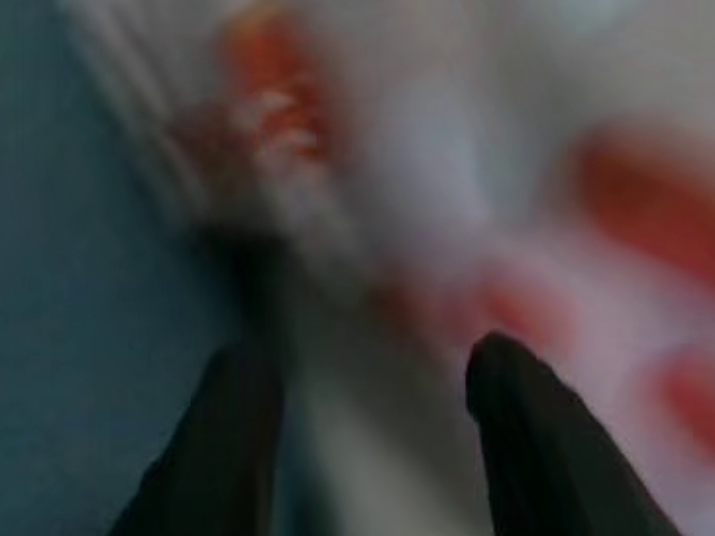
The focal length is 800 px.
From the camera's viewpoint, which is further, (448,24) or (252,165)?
(252,165)

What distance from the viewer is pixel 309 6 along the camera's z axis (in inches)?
6.62

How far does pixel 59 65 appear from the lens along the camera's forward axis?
0.650 feet

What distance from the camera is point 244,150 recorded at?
0.198 meters

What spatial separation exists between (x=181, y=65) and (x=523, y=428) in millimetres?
153

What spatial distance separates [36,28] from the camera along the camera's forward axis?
19.4 cm

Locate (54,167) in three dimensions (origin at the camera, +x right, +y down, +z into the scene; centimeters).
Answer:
(-7.2, -2.4, 18.6)

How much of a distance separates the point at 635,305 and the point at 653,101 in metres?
0.035

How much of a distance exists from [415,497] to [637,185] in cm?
13.4

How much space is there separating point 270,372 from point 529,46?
7.7 centimetres

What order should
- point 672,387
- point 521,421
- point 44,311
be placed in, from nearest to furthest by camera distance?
1. point 521,421
2. point 672,387
3. point 44,311

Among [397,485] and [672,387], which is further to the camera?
[397,485]

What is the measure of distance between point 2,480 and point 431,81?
0.365 feet

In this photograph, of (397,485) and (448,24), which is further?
(397,485)

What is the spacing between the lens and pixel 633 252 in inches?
5.30

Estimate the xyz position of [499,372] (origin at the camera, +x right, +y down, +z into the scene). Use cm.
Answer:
(1.7, 1.2, 9.4)

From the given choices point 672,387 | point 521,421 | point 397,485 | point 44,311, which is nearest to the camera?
point 521,421

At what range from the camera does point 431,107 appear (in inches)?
6.12

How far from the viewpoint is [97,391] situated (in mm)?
179

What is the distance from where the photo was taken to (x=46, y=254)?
6.92 inches

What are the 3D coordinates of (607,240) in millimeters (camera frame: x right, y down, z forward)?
(42, -5, 137)

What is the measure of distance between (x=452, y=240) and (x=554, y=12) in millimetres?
45

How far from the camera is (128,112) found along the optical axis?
0.216m
